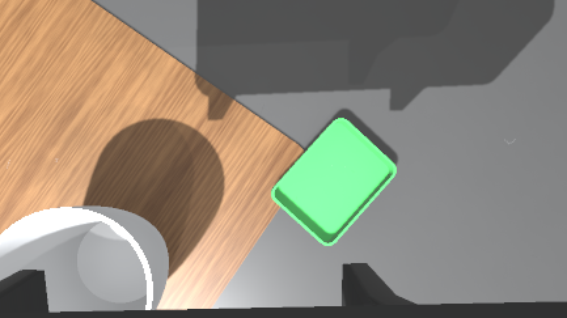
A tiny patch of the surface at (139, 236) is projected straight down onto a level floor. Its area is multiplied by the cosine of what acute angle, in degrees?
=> Roughly 89 deg.
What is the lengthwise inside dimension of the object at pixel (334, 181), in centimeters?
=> Roughly 7 centimeters.
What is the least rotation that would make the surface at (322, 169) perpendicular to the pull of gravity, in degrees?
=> Roughly 0 deg.
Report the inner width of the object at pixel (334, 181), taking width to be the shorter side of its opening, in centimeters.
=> Roughly 5 centimeters.
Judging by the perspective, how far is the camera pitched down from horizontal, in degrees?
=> Roughly 84 deg.
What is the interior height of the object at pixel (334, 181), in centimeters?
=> Roughly 1 centimeter.
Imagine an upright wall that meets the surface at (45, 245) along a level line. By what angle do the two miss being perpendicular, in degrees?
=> Roughly 84 deg.
